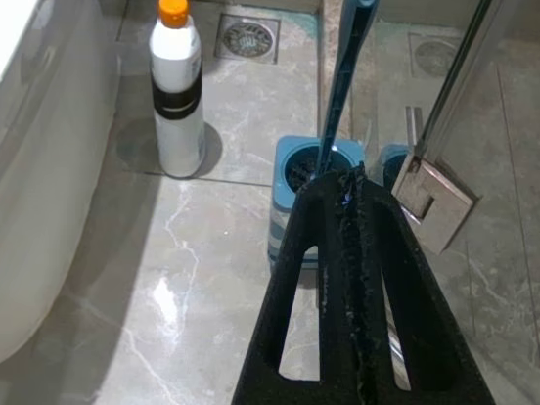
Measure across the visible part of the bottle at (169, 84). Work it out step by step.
Real span ≈ 6.0 cm
Opposite edges: (152, 85), (201, 83)
Span in the image = √((201 − 152)² + (85 − 83)²) = 49 px
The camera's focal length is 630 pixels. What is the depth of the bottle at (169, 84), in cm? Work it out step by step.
Distance = focal length × real span / span in the image = 630 × 6.0 / 49 = 77.1 cm
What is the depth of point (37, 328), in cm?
78.8
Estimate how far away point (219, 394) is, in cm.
75.9
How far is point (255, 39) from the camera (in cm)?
107.1
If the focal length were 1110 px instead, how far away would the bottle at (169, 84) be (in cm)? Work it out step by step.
Distance = focal length × real span / span in the image = 1110 × 6.0 / 49 = 135.9 cm
